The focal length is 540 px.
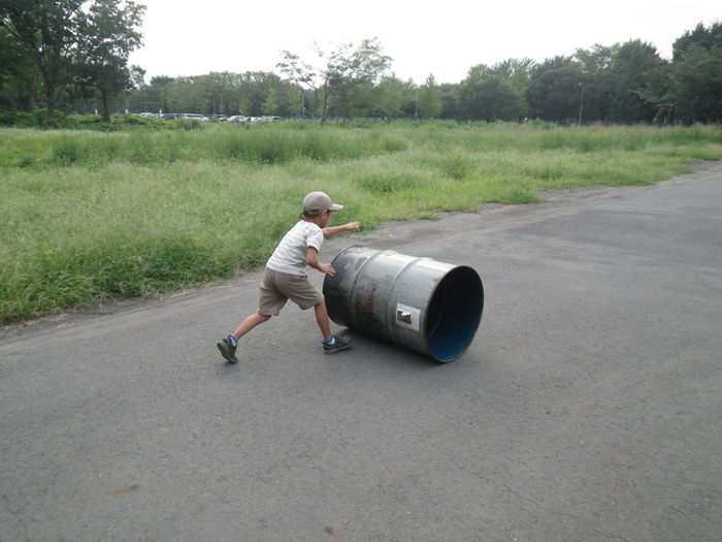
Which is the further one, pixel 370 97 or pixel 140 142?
pixel 370 97

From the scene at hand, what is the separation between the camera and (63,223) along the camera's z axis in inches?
246

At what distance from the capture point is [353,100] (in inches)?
2063

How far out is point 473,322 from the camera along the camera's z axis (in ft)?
13.8

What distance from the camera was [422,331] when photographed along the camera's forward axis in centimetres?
371

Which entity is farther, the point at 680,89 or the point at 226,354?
the point at 680,89

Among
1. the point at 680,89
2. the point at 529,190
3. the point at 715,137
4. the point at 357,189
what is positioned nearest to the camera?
the point at 357,189

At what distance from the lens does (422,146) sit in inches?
820

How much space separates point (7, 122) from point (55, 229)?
35419 millimetres

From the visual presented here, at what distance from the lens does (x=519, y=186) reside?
12.9 metres

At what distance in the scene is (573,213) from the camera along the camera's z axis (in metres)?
10.6

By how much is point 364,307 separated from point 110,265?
289cm

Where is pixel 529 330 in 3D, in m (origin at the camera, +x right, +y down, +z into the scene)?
(1.44, 0.51, 4.60)

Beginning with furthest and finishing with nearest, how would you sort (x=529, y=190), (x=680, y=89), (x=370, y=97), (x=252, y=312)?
(x=370, y=97), (x=680, y=89), (x=529, y=190), (x=252, y=312)

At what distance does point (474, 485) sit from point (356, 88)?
169ft

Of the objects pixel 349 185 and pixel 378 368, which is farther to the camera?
pixel 349 185

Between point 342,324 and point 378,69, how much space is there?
1946 inches

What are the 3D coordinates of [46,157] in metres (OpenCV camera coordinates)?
(-8.01, -2.89, 13.74)

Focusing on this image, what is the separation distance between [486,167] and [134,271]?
11.4 meters

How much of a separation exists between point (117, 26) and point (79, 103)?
41767mm

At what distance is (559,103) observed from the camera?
238 ft

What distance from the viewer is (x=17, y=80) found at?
1857 inches

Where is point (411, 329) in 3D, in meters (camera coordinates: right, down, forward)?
(0.35, 0.41, 3.78)
